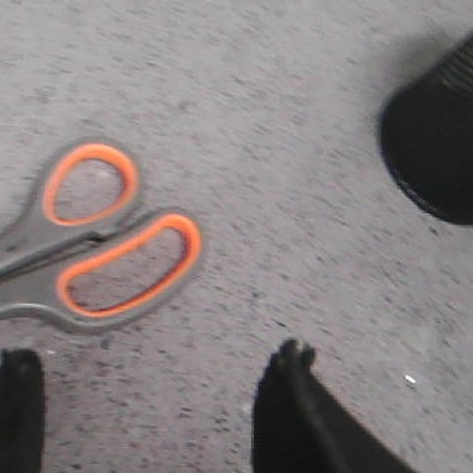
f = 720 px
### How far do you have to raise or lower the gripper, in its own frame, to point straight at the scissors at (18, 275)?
2.0 inches down.

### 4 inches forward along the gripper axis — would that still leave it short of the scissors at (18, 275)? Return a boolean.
True

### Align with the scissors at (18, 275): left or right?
Left.

